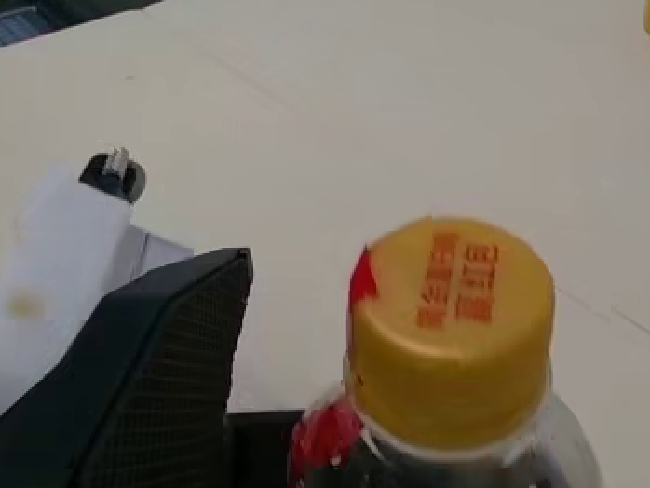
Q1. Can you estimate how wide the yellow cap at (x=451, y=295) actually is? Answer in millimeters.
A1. About 25 mm across.

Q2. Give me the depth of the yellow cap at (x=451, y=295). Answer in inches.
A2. Roughly 3.6 in from the viewpoint.

